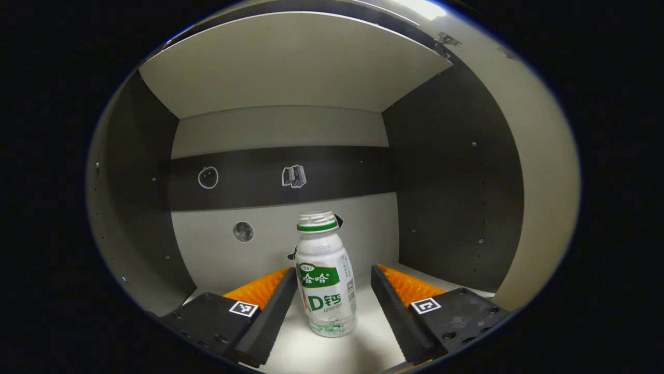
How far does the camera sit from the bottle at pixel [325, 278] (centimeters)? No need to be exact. Approximately 13 centimeters.
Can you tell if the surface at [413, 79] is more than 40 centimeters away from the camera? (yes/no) No.
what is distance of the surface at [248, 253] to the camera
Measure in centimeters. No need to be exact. Approximately 27 centimeters.
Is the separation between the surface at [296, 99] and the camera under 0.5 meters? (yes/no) Yes.
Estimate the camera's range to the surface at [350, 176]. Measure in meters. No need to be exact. Approximately 0.33 meters.
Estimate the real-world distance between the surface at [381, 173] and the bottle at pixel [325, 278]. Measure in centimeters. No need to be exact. Approximately 29 centimeters.
